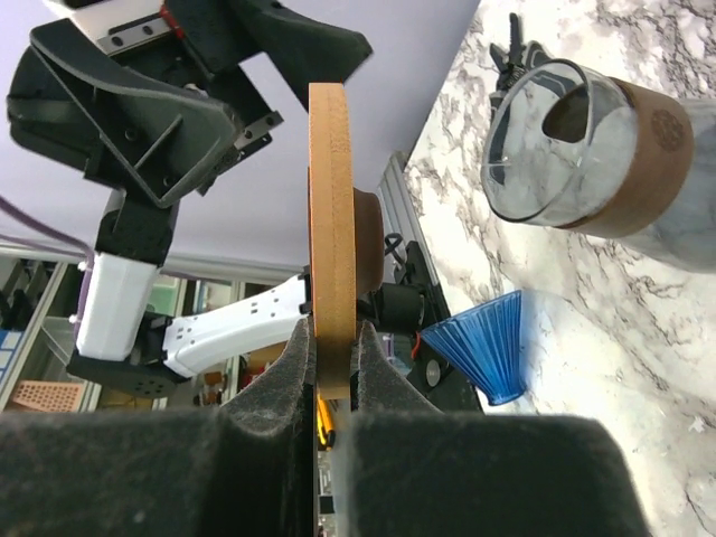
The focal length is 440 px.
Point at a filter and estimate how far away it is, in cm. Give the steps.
Pixel: (478, 340)
Edge pixels: (469, 310), (508, 402)
Apparent size = √((508 − 469)² + (402 − 310)²) = 100 px
Real size ≈ 8.1 cm
Depth = focal length × real size / apparent size = 440 × 8.1 / 100 = 35.6 cm
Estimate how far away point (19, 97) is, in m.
0.28
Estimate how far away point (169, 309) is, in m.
2.50
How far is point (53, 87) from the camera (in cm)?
28.4
